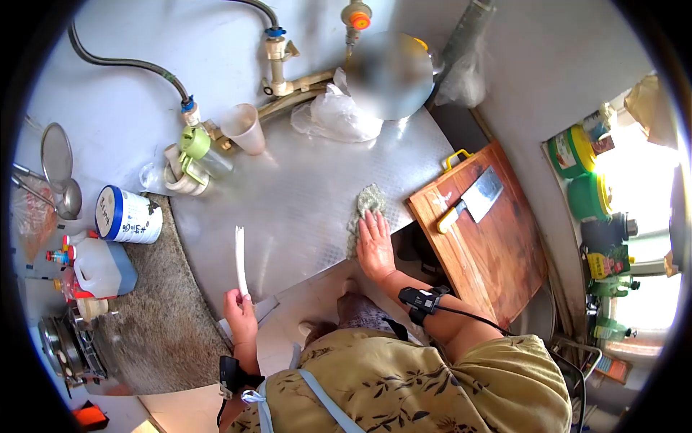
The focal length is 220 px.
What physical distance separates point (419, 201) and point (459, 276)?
9.08 inches

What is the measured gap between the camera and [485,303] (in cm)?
52.5

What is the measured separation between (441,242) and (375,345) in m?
0.340

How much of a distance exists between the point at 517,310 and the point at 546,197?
1.282ft

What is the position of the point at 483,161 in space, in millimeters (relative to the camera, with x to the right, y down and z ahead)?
(393, -160, 552)

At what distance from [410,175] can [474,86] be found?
319 millimetres

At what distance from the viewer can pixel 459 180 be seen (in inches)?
21.00

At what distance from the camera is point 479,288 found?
52.3 cm

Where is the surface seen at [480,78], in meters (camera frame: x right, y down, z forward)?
(0.356, -0.371, 0.438)

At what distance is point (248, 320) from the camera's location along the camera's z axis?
14.70 inches

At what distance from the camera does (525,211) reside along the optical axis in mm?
572

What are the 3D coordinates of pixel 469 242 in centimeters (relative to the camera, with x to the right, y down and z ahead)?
(31.9, 7.0, 52.7)

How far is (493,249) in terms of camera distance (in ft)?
1.775

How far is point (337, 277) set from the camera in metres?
1.233

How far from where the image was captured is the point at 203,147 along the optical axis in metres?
0.367

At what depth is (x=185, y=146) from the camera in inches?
13.44

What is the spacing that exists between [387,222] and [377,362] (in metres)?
0.343

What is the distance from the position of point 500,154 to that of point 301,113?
0.618 metres
